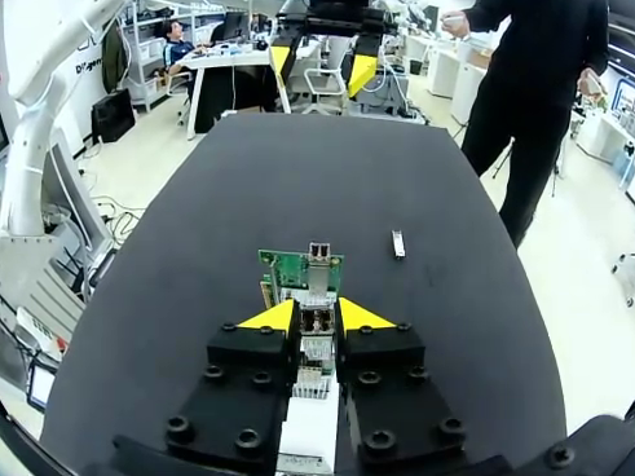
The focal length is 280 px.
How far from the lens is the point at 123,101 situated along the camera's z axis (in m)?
2.356

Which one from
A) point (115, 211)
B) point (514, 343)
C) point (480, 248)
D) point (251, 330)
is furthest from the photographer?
point (115, 211)

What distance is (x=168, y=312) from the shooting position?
1.039 feet

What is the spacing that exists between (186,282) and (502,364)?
1.414 ft

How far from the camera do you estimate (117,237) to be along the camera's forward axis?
142.9cm

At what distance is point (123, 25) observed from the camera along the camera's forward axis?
6.528 ft

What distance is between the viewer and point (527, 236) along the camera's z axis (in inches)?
56.88

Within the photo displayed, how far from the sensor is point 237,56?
5.866ft

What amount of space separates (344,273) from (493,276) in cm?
23.0

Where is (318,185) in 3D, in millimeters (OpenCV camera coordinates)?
(2, -97, 503)

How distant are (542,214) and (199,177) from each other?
226.1cm

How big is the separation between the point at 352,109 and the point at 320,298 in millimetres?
2566

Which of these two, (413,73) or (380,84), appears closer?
(380,84)

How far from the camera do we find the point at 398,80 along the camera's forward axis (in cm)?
212.2

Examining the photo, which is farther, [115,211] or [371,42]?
[115,211]

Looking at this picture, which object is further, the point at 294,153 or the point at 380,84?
the point at 380,84

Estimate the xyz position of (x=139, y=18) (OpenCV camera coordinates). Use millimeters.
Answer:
(-2521, -2862, 2196)

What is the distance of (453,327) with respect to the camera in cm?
30.4

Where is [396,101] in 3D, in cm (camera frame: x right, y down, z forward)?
(74.7, -127.5, 227.5)

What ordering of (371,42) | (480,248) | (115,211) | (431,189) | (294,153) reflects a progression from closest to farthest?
(371,42), (480,248), (431,189), (294,153), (115,211)

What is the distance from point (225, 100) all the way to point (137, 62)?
6.013 ft

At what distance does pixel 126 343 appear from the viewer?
10.90 inches

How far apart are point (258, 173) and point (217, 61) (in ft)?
6.487
